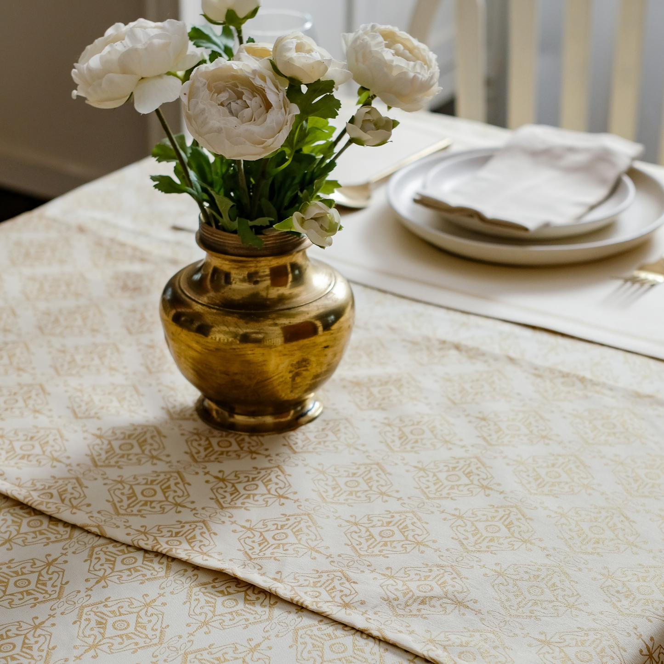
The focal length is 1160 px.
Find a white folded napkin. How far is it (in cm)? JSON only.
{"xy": [539, 178], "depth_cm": 111.1}
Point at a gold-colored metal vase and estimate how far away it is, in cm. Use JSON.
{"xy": [257, 329], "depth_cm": 80.6}
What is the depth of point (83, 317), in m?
1.004
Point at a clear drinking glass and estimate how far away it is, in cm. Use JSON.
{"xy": [278, 25], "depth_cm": 124.4}
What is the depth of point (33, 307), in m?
1.017
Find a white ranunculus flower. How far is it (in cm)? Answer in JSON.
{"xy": [134, 65], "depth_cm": 72.0}
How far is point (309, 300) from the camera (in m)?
0.821
